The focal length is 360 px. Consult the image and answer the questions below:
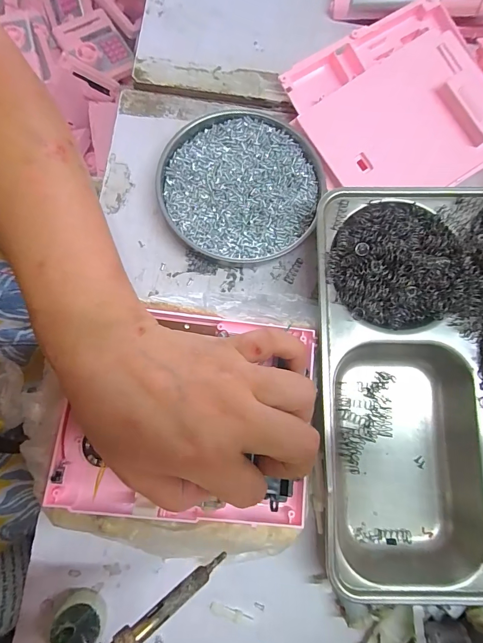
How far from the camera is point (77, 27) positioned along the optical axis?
32.01 inches

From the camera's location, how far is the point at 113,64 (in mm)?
805

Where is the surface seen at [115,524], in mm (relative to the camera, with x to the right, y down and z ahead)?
(-77, 125, 224)

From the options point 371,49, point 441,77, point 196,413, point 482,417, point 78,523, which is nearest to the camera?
point 196,413

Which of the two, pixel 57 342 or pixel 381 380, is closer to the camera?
pixel 57 342

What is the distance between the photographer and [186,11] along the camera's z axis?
0.343 meters

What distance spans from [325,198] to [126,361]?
18.6 centimetres

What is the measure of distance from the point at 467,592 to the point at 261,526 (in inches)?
5.45

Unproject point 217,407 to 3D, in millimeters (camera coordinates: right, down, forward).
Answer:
(-12, 42, 178)

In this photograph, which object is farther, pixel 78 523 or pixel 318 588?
pixel 318 588

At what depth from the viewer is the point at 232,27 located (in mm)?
344

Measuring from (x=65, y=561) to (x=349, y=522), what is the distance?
0.669 ft

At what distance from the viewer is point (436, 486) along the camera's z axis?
0.276m

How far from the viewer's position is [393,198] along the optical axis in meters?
0.275

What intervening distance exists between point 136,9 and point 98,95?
437mm

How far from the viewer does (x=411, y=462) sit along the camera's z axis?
0.278m

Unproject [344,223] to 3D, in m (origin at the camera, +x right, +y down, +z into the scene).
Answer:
(0.077, -0.073, 0.272)

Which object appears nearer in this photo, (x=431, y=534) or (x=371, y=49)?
(x=431, y=534)

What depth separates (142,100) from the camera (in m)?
0.335

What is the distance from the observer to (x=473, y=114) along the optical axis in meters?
0.294

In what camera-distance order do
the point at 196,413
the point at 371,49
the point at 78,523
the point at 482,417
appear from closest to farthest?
the point at 196,413 < the point at 78,523 < the point at 482,417 < the point at 371,49

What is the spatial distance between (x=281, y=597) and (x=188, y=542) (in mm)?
92

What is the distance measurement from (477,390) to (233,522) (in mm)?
188
